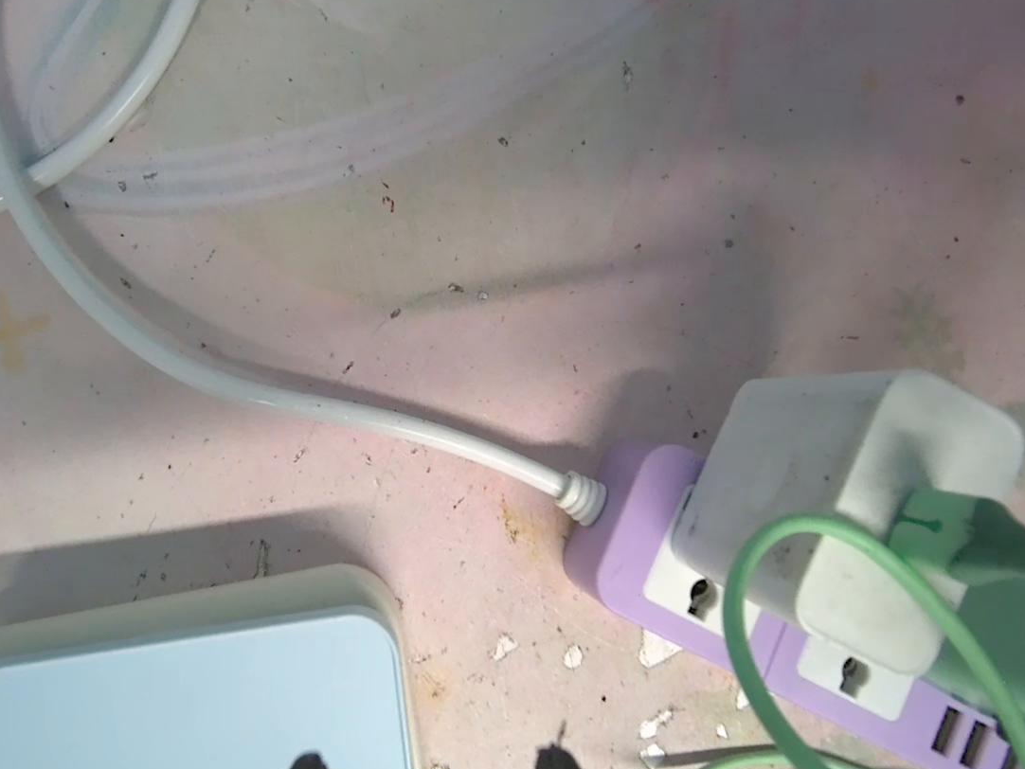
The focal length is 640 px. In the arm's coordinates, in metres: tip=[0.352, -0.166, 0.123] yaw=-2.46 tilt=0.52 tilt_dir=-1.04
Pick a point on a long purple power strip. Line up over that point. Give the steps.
Long purple power strip: pixel (620, 545)
Spot straight below the gripper: (403, 581)
Gap right in the picture ≈ 0.059 m
Gap up in the picture ≈ 0.015 m
Picture right, in the arm's axes = (cos(yaw), sin(yaw)) = (cos(-2.46), sin(-2.46)) = (-0.777, -0.630)
Picture up, in the arm's axes = (-sin(yaw), cos(yaw)) = (0.630, -0.777)
Move = gap right × picture right + gap up × picture up = 0.059 × (-0.777, -0.630) + 0.015 × (0.630, -0.777) = (-0.036, -0.049) m
Goal = tip + move = (0.352, -0.166) + (-0.036, -0.049) = (0.316, -0.215) m
Length of the move = √((-0.036)² + (-0.049)²) = 0.061 m
Lined up already (within 0.02 m)? 0.061 ≥ 0.02, so no
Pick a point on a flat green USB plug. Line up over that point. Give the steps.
Flat green USB plug: pixel (971, 537)
Spot straight below the gripper: (403, 581)
Gap right in the picture ≈ 0.098 m
Gap up in the picture ≈ 0.027 m
Picture right, in the arm's axes = (cos(yaw), sin(yaw)) = (cos(-2.46), sin(-2.46)) = (-0.777, -0.630)
Picture up, in the arm's axes = (-sin(yaw), cos(yaw)) = (0.630, -0.777)
Move = gap right × picture right + gap up × picture up = 0.098 × (-0.777, -0.630) + 0.027 × (0.630, -0.777) = (-0.059, -0.083) m
Goal = tip + move = (0.352, -0.166) + (-0.059, -0.083) = (0.293, -0.249) m
Length of the move = √((-0.059)² + (-0.083)²) = 0.102 m
Lined up already (within 0.02 m)? 0.102 ≥ 0.02, so no
